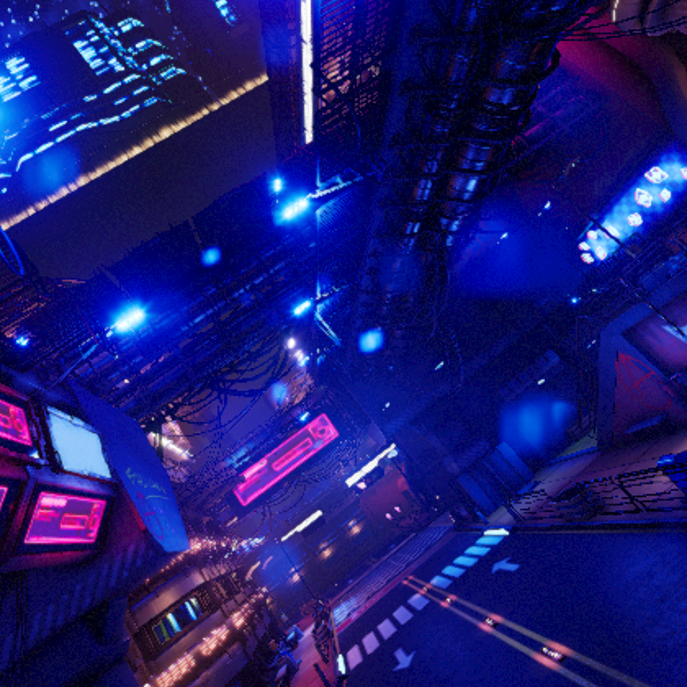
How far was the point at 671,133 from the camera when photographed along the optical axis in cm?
2936

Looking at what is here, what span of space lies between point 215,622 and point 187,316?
17129 mm

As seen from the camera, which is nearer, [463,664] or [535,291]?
[463,664]

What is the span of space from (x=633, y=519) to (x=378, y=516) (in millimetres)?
60612

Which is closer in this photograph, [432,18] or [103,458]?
[432,18]

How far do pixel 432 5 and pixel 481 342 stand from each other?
98.2 feet

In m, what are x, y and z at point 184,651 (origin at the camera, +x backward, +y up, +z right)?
(-27.96, -15.77, -8.44)

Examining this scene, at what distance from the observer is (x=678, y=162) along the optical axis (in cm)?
3031

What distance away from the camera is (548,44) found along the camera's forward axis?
39.3 feet

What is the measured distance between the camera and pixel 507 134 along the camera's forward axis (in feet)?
48.1

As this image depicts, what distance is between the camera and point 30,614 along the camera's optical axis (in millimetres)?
13835

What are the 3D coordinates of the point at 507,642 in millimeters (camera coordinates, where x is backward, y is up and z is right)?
(-16887, -8531, 4602)

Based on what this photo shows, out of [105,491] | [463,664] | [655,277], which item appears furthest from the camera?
[655,277]

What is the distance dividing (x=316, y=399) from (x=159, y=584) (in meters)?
28.5

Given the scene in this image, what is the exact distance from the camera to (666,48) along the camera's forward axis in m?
29.3

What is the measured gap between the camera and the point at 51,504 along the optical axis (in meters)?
11.3

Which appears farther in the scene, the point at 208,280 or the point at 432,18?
the point at 208,280

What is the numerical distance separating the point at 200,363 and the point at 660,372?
19.5m

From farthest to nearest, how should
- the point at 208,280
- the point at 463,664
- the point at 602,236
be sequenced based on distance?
the point at 602,236 > the point at 208,280 > the point at 463,664

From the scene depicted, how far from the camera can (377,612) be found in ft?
110

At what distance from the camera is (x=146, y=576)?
661 inches

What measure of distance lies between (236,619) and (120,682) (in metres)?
16.0

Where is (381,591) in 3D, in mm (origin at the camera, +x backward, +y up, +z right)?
(-38917, -16944, 2335)
